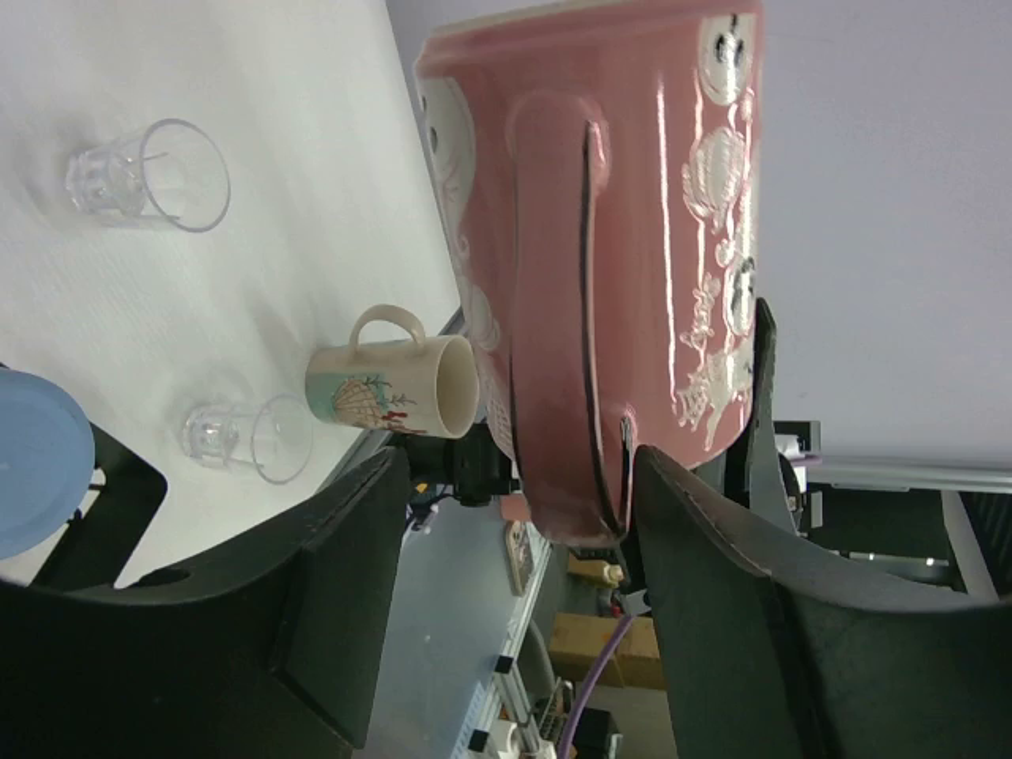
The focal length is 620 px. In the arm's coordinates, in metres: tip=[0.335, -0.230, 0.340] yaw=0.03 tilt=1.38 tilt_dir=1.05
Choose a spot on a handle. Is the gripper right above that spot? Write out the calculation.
Handle: at (557, 127)
Going straight down, the gripper lands at: (65, 458)
Gap right in the image ~ -0.032 m (measured parallel to the ground, though from here the point appears right of the landing spot)
Gap up in the image ~ 0.063 m
Image right, in the arm's axes = (cos(yaw), sin(yaw)) = (cos(0.03), sin(0.03)) = (1.000, 0.030)
Image up, in the arm's axes = (-sin(yaw), cos(yaw)) = (-0.030, 1.000)
Move = gap right * image right + gap up * image up = -0.032 * (1.000, 0.030) + 0.063 * (-0.030, 1.000) = (-0.034, 0.062) m
New position = tip + move = (0.335, -0.230) + (-0.034, 0.062) = (0.301, -0.168) m
Length of the move = sqrt((-0.034)**2 + 0.062**2) = 0.071 m
Lined up (within 0.02 m)? 0.071 >= 0.02, so no
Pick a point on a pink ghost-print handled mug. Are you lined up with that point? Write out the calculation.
Pink ghost-print handled mug: at (592, 127)
Going straight down, the gripper lands at: (65, 458)
Gap right in the image ~ -0.030 m (measured parallel to the ground, though from here the point appears right of the landing spot)
Gap up in the image ~ 0.063 m
Image right, in the arm's axes = (cos(yaw), sin(yaw)) = (cos(0.03), sin(0.03)) = (1.000, 0.030)
Image up, in the arm's axes = (-sin(yaw), cos(yaw)) = (-0.030, 1.000)
Move = gap right * image right + gap up * image up = -0.030 * (1.000, 0.030) + 0.063 * (-0.030, 1.000) = (-0.032, 0.062) m
New position = tip + move = (0.335, -0.230) + (-0.032, 0.062) = (0.303, -0.168) m
Length of the move = sqrt((-0.032)**2 + 0.062**2) = 0.070 m
Lined up (within 0.02 m)? 0.070 >= 0.02, so no
